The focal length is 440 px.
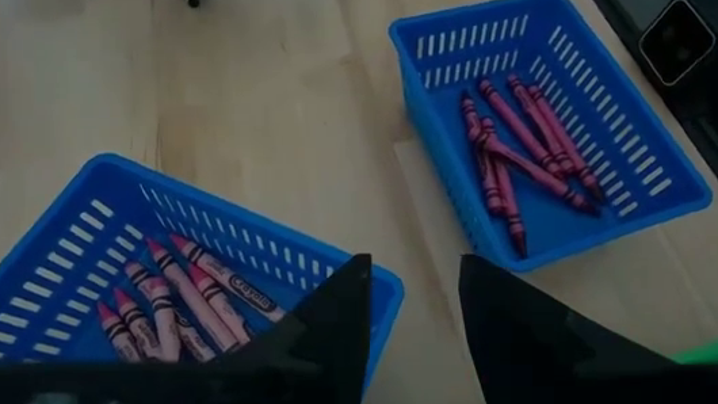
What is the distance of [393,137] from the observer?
277mm

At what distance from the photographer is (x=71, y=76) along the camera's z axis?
29.8cm

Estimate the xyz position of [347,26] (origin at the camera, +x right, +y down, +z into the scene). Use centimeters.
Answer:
(-0.8, -12.8, 32.0)

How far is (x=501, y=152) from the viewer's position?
253 millimetres

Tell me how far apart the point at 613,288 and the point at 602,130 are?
0.295 feet

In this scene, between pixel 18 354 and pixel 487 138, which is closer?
pixel 18 354

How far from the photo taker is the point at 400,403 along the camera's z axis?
0.690 feet

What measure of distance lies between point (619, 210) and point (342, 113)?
17.8 centimetres

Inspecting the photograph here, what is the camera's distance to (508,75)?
0.960ft

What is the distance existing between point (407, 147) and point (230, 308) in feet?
0.454

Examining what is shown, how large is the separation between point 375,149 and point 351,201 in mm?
39

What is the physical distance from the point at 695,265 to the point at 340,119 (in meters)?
0.228

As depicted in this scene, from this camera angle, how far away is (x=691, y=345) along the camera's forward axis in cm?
22.1

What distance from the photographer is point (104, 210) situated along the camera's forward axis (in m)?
0.213

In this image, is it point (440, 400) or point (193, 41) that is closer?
point (440, 400)

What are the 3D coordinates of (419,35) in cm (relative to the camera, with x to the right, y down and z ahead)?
(3.5, -9.5, 25.0)

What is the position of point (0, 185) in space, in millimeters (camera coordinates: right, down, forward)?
(-206, -10, 262)

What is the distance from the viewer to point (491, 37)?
268 millimetres

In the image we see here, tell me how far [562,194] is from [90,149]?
0.931ft

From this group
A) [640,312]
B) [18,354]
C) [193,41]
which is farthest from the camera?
[193,41]

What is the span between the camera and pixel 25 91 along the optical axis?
0.957 ft

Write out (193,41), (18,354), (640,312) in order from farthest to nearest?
(193,41)
(640,312)
(18,354)
